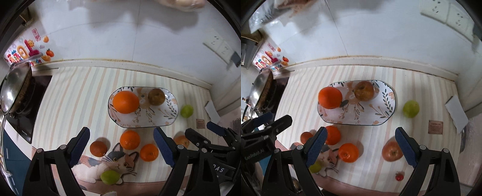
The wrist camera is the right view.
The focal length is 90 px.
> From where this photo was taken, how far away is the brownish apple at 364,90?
I'd say 27.3 cm.
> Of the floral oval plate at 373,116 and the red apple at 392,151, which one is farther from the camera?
I think the floral oval plate.
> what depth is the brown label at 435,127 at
24.3 cm or so.
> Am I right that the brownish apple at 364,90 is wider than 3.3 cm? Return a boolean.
True
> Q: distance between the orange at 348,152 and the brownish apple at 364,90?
I'd say 18.4 cm.
